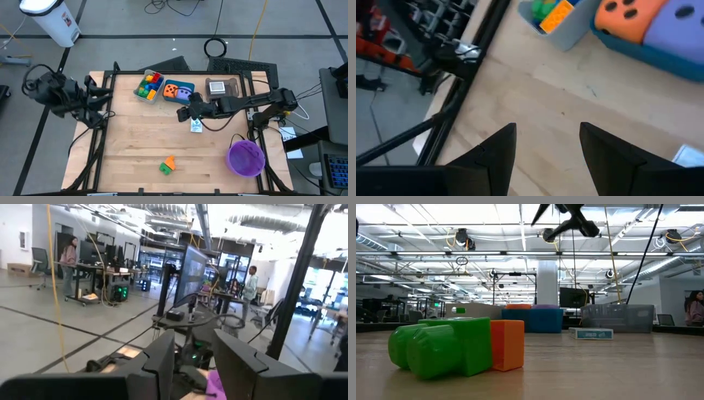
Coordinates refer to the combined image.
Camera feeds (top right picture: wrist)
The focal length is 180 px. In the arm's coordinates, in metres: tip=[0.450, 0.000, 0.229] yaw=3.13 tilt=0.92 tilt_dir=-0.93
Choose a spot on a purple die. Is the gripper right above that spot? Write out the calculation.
Purple die: at (679, 22)
Where the gripper would land: (625, 147)
Gap right in the image: about 0.094 m
Gap up in the image: about 0.133 m
Image right, in the arm's axes = (cos(yaw), sin(yaw)) = (cos(3.13), sin(3.13)) = (-1.000, 0.012)
Image up, in the arm's axes = (-sin(yaw), cos(yaw)) = (-0.012, -1.000)
Move = gap right * image right + gap up * image up = 0.094 * (-1.000, 0.012) + 0.133 * (-0.012, -1.000) = (-0.096, -0.132) m
Target = tip + move = (0.450, 0.000) + (-0.096, -0.132) = (0.354, -0.132) m
Distance to move = sqrt((-0.096)^2 + (-0.132)^2) = 0.163 m
Lined up (within 0.02 m)? 0.163 >= 0.02, so no
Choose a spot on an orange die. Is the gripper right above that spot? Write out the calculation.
Orange die: at (630, 16)
Where the gripper would land: (625, 147)
Gap right in the image: about 0.050 m
Gap up in the image: about 0.166 m
Image right, in the arm's axes = (cos(yaw), sin(yaw)) = (cos(3.13), sin(3.13)) = (-1.000, 0.012)
Image up, in the arm's axes = (-sin(yaw), cos(yaw)) = (-0.012, -1.000)
Move = gap right * image right + gap up * image up = 0.050 * (-1.000, 0.012) + 0.166 * (-0.012, -1.000) = (-0.052, -0.165) m
Target = tip + move = (0.450, 0.000) + (-0.052, -0.165) = (0.398, -0.165) m
Distance to move = sqrt((-0.052)^2 + (-0.165)^2) = 0.173 m
Lined up (within 0.02 m)? 0.173 >= 0.02, so no
